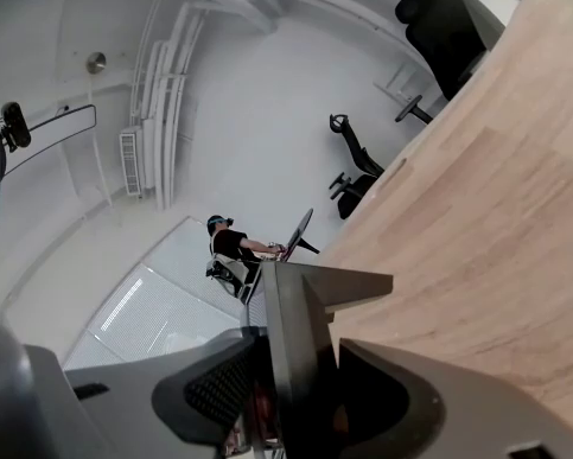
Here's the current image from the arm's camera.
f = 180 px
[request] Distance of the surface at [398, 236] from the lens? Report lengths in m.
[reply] 0.248 metres
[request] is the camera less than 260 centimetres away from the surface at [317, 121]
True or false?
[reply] true
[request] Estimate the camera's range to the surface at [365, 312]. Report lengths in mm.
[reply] 220 millimetres
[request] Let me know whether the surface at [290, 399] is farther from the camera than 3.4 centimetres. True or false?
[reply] true
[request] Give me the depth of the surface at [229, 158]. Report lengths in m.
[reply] 2.289 metres
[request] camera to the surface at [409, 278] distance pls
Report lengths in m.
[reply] 0.180 metres
